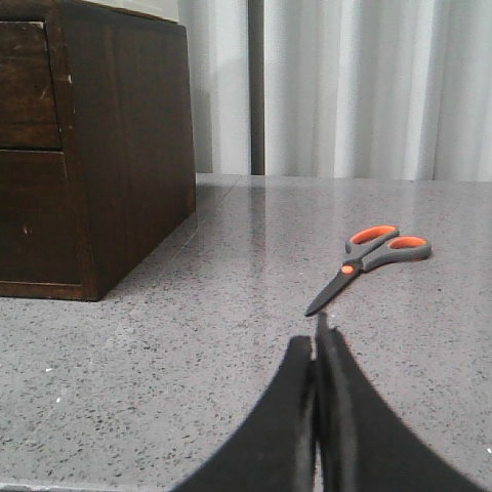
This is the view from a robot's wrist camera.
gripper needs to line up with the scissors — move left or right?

Right

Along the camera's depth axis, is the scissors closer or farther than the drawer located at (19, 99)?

Farther

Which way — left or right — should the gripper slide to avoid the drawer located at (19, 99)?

Right

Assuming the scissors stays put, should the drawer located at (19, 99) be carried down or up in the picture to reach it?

Down

